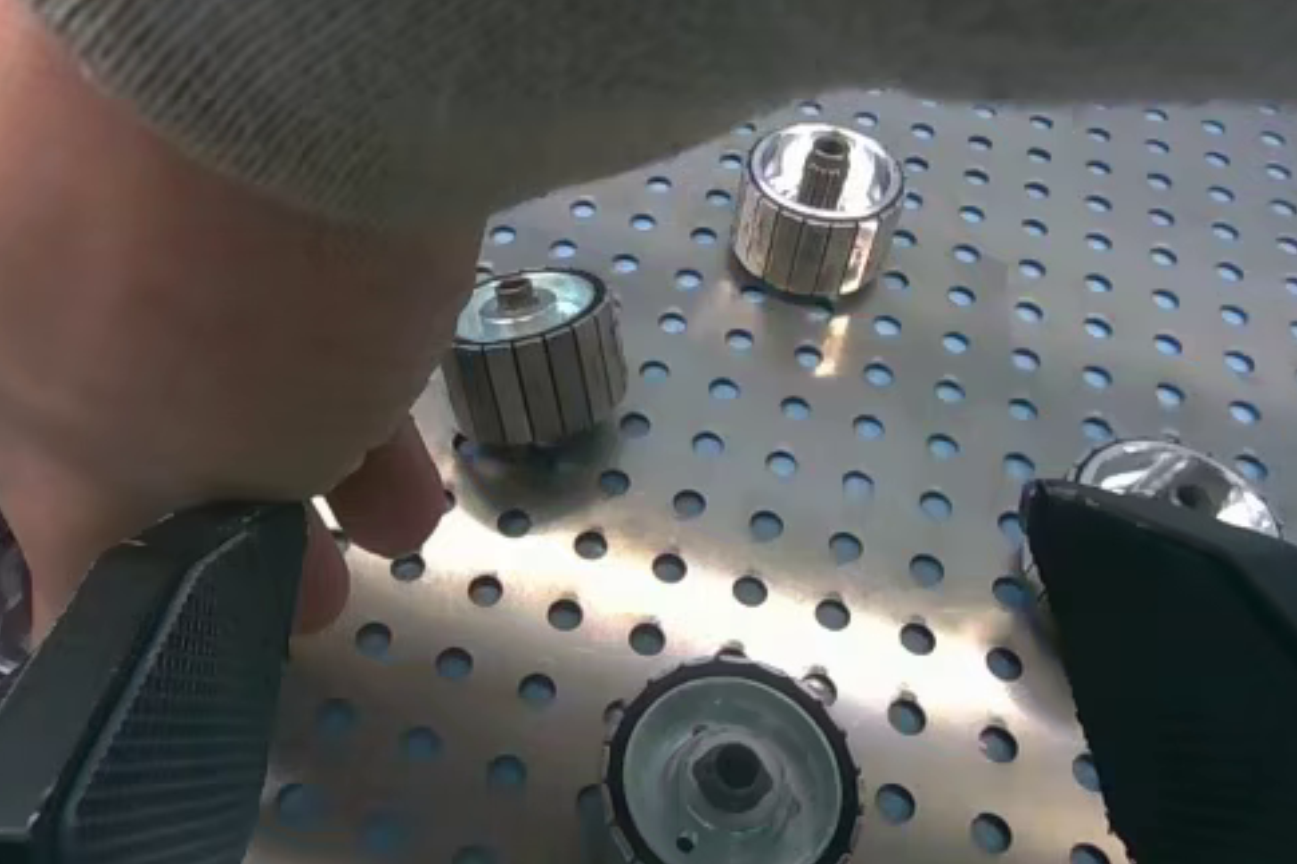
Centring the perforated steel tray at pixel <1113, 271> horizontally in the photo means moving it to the left.
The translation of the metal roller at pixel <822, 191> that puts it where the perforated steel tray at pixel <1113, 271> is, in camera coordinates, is 3 inches right, 1 inch down and 1 inch forward.
